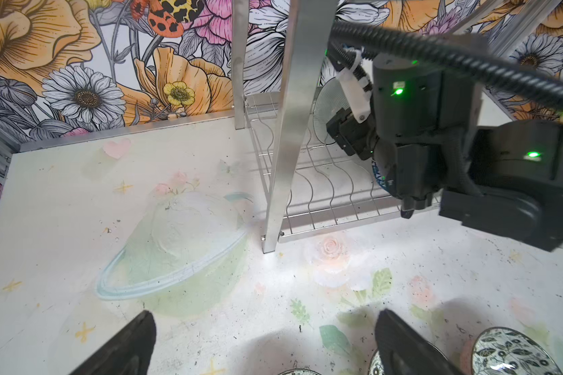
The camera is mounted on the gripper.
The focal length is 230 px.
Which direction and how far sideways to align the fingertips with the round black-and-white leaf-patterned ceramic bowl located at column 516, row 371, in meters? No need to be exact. Right: 0.34 meters.
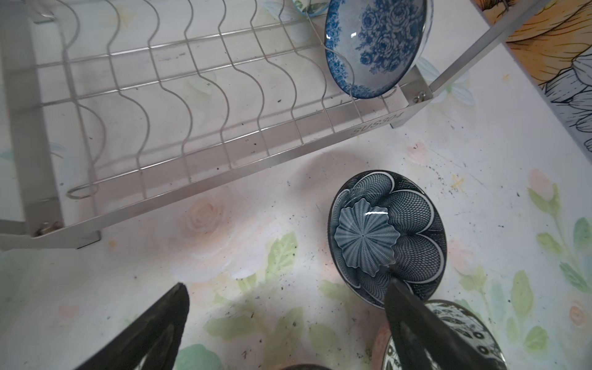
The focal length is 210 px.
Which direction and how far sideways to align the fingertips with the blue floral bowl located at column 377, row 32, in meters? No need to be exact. Right: 0.11 meters.
